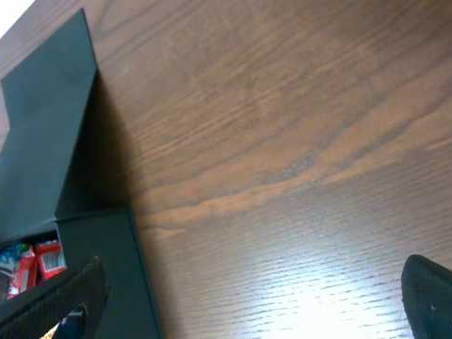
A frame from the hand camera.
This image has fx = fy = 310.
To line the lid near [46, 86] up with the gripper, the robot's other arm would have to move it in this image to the right.
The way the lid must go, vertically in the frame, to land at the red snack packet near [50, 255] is down.
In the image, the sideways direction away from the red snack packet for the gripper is right.
